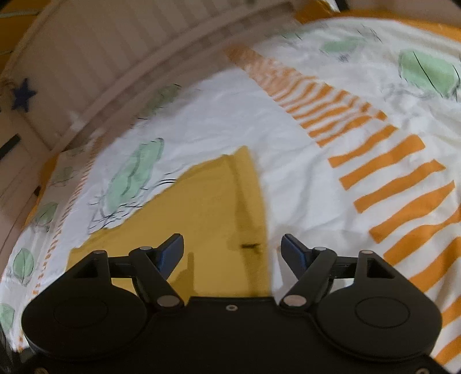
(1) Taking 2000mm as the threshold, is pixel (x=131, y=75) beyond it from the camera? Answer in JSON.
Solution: {"estimate": false}
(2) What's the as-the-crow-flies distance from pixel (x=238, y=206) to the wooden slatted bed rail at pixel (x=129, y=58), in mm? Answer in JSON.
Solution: {"estimate_mm": 1170}
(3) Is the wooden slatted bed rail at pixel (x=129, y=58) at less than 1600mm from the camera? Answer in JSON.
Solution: {"estimate": true}
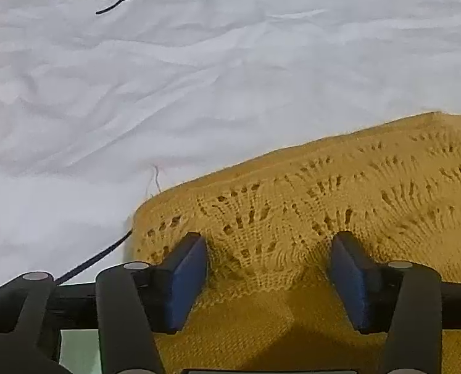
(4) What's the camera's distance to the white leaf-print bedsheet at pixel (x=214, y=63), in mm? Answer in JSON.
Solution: {"estimate_mm": 269}
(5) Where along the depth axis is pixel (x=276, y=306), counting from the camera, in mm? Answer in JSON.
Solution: {"estimate_mm": 142}
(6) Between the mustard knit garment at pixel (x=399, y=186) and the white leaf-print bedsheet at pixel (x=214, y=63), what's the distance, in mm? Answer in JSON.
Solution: {"estimate_mm": 152}
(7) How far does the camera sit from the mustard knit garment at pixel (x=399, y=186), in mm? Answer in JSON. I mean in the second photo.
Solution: {"estimate_mm": 156}
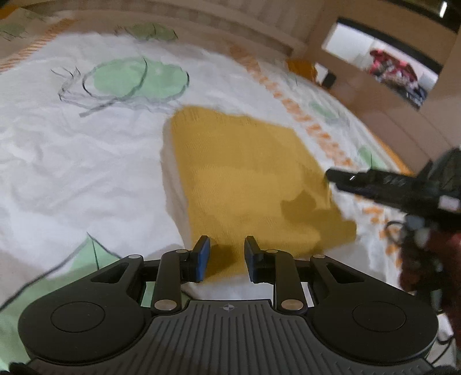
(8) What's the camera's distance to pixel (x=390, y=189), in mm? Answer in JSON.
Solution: {"estimate_mm": 152}
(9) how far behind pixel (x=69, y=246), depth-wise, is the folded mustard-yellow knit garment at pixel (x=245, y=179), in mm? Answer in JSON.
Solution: {"estimate_mm": 101}
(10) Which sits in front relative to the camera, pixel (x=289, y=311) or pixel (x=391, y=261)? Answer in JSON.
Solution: {"estimate": "pixel (x=289, y=311)"}
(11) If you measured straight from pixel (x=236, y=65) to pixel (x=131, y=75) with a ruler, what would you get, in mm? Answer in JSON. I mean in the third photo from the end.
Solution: {"estimate_mm": 636}
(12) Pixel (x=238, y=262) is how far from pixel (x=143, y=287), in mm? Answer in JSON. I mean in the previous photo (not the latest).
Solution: {"estimate_mm": 48}
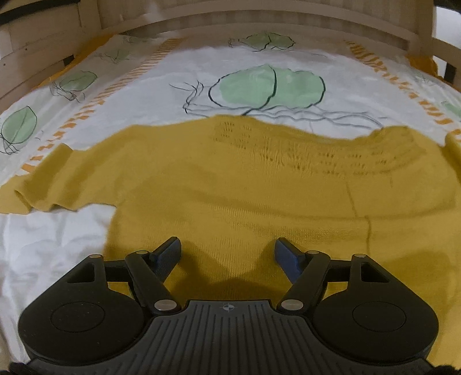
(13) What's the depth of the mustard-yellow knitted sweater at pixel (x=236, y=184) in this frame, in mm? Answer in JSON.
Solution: {"estimate_mm": 182}
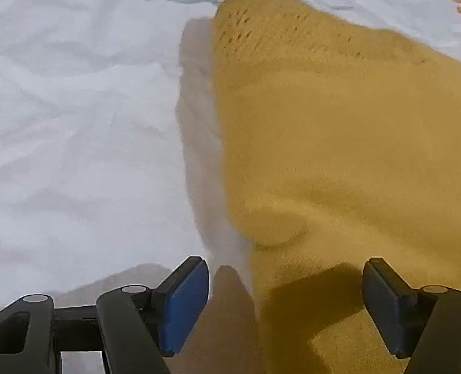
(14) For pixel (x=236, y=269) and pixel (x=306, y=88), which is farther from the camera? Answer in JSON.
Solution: {"estimate": "pixel (x=306, y=88)"}
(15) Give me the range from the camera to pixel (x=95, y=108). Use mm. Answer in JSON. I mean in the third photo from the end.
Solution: {"estimate_mm": 265}
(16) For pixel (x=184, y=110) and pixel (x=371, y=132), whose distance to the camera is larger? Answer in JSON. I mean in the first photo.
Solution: {"estimate": "pixel (x=184, y=110)"}
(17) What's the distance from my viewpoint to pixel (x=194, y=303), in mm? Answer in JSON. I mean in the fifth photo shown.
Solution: {"estimate_mm": 120}
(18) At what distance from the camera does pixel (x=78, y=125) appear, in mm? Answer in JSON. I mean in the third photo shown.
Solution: {"estimate_mm": 228}
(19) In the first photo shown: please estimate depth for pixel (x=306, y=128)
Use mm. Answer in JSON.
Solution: {"estimate_mm": 255}
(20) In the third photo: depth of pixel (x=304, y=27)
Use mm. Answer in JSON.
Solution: {"estimate_mm": 1001}
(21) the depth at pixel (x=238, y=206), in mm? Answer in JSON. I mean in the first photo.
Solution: {"estimate_mm": 209}
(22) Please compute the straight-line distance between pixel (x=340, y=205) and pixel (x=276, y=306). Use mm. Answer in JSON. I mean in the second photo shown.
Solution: {"estimate_mm": 40}
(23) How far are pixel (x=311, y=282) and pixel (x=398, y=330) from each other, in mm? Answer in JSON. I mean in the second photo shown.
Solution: {"estimate_mm": 67}
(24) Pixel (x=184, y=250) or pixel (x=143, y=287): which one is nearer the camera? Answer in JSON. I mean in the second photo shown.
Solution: {"estimate": "pixel (x=143, y=287)"}
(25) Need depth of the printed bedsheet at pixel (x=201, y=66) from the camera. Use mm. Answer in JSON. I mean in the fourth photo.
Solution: {"estimate_mm": 525}
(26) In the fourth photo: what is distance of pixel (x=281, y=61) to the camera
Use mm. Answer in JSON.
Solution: {"estimate_mm": 501}
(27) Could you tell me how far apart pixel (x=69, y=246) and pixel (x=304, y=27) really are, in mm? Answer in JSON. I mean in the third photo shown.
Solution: {"estimate_mm": 1535}
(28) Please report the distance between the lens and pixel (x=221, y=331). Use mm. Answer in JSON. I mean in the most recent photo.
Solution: {"estimate_mm": 158}
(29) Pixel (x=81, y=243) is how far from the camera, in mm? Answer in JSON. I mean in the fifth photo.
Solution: {"estimate_mm": 171}
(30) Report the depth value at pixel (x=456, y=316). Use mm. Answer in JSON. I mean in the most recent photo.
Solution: {"estimate_mm": 82}
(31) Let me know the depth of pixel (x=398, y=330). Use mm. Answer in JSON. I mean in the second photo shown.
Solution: {"estimate_mm": 76}
